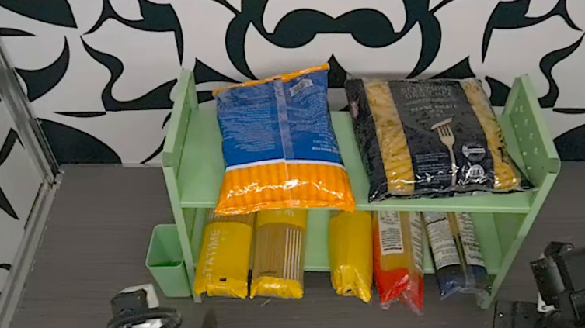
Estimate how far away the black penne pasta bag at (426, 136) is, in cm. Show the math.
Opposite edges: (354, 140), (499, 131)
True span ≈ 19.9 cm
Span in the image = √((499 − 354)² + (140 − 131)²) = 145 px
Focal length ≈ 590 px
Distance = focal length × true span ÷ span in the image = 590 × 19.9 ÷ 145 = 81.0 cm
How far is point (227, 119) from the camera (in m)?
0.825
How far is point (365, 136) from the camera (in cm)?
84.1
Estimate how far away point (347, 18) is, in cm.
102.2
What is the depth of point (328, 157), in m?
0.807
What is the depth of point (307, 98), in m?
0.868
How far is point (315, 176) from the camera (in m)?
0.780
